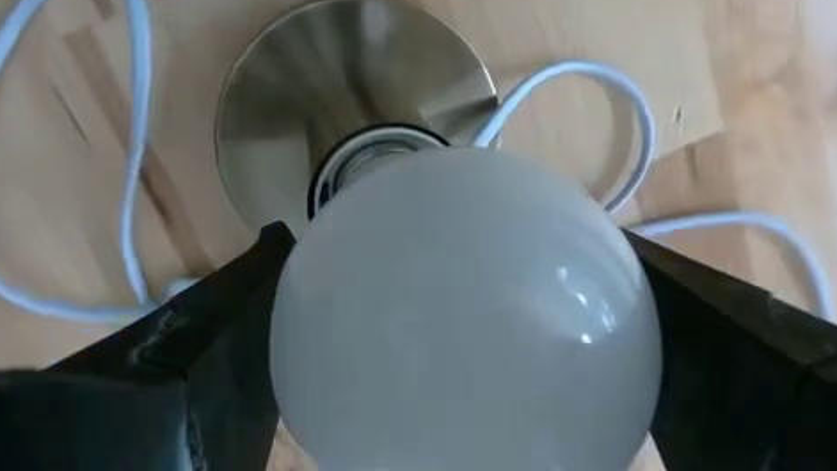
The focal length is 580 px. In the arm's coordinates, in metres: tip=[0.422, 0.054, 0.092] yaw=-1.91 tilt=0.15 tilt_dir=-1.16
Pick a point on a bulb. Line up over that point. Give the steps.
Bulb: pixel (466, 345)
Going straight down, the gripper lands at: (451, 251)
Offset right in the picture: about -0.005 m, ignoring height (the point only appears right of the landing spot because of the viewpoint)
Offset up in the picture: about 0.003 m
Picture right, in the arm's axes = (cos(yaw), sin(yaw)) = (cos(-1.91), sin(-1.91)) = (-0.333, -0.943)
Picture up, in the arm's axes = (-sin(yaw), cos(yaw)) = (0.943, -0.333)
Move = offset right * picture right + offset up * picture up = -0.005 * (-0.333, -0.943) + 0.003 * (0.943, -0.333) = (0.004, 0.004) m
New position = tip + move = (0.422, 0.054) + (0.004, 0.004) = (0.426, 0.058) m
Distance to move = sqrt(0.004^2 + 0.004^2) = 0.006 m
Lined up before moving (within 0.02 m)? 0.006 < 0.02, so yes
